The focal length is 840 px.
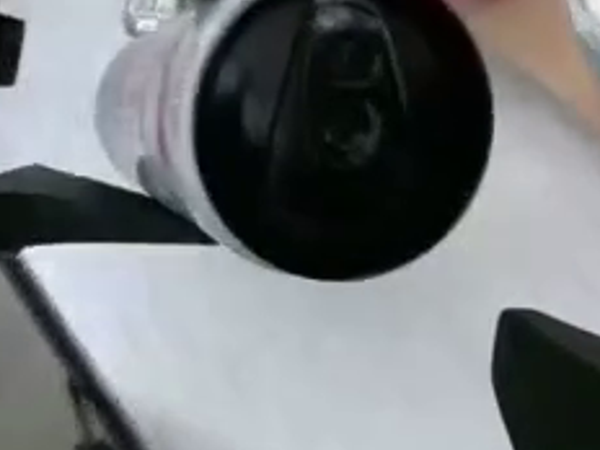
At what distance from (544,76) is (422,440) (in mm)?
172

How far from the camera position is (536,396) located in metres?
0.11

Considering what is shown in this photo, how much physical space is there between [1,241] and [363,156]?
11.3 centimetres

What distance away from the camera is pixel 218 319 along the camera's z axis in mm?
452

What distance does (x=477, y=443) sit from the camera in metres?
0.40

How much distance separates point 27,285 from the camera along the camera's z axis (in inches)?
19.90

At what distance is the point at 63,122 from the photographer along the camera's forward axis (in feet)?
1.66

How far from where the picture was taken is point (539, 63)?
35.7 centimetres

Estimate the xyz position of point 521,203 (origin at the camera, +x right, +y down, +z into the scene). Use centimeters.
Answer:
(9.6, -1.0, 40.0)

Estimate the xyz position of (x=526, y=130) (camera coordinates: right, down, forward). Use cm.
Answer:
(9.9, -4.3, 40.2)

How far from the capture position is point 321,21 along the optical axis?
13.1 cm

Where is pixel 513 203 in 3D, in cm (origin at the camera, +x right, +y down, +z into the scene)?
(9.3, -1.0, 40.1)

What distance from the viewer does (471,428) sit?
397mm

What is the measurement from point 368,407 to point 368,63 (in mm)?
305

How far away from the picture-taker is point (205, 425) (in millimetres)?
448
